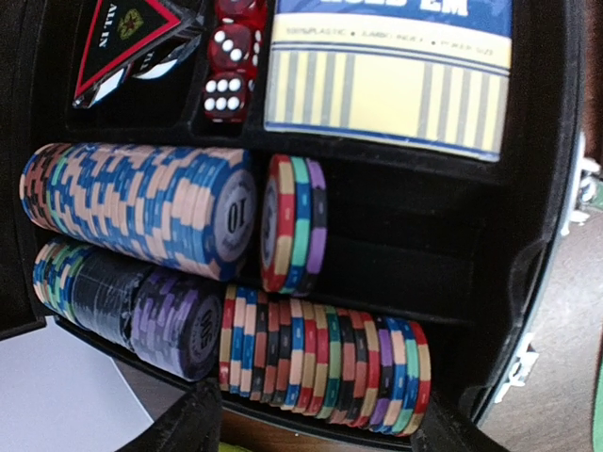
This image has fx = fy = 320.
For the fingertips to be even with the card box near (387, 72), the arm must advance 2.0 centimetres.
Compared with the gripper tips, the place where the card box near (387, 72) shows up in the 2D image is higher.
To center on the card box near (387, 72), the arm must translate right.
